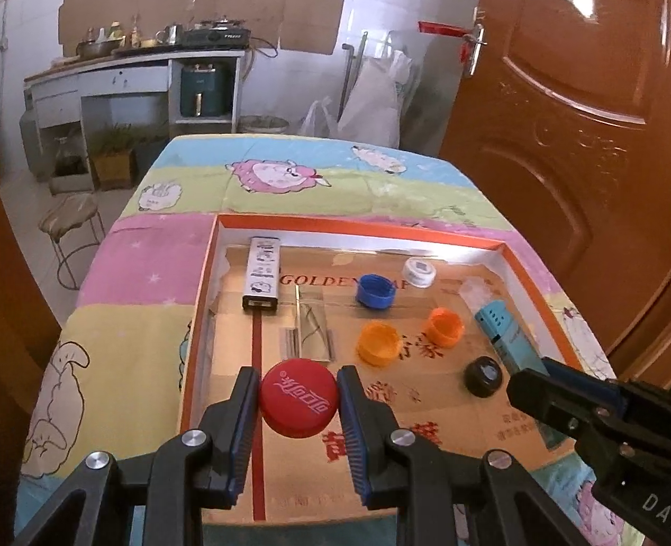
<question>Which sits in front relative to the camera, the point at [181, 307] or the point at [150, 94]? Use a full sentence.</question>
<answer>Of the point at [150, 94] and the point at [181, 307], the one nearer the lens is the point at [181, 307].</answer>
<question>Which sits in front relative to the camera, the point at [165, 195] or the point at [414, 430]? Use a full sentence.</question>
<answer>Of the point at [414, 430] and the point at [165, 195], the one nearer the lens is the point at [414, 430].</answer>
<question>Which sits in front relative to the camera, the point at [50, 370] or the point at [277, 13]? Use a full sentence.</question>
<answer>Of the point at [277, 13] and the point at [50, 370], the one nearer the lens is the point at [50, 370].</answer>
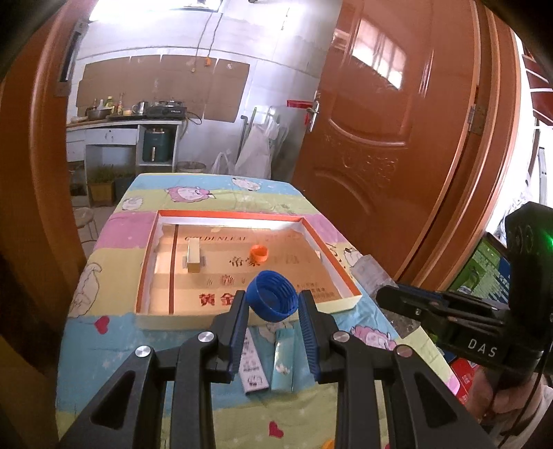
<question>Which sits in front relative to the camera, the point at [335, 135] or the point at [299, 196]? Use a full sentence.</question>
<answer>Of the point at [299, 196] and the point at [335, 135], the one nearer the lens is the point at [299, 196].</answer>
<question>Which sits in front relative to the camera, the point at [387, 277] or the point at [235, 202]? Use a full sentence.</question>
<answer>Of the point at [235, 202] and the point at [387, 277], the one nearer the lens is the point at [387, 277].</answer>
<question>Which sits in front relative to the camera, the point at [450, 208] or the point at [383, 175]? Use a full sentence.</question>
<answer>Of the point at [383, 175] and the point at [450, 208], the one nearer the lens is the point at [450, 208].</answer>
